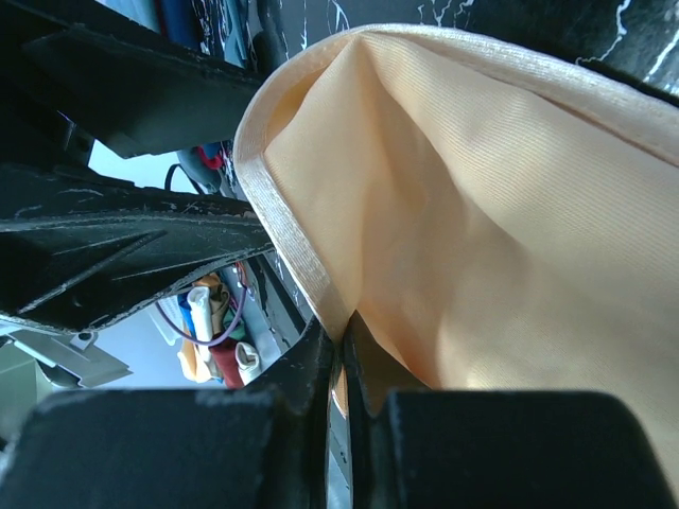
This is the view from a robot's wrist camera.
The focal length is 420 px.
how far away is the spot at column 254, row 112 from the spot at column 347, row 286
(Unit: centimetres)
5 centimetres
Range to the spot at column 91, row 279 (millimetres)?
133 millimetres
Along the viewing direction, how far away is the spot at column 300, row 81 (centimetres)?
11 centimetres
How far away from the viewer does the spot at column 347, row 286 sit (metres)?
0.12 metres
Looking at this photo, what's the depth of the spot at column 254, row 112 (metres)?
0.11 metres
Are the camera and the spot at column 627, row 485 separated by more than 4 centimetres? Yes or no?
No
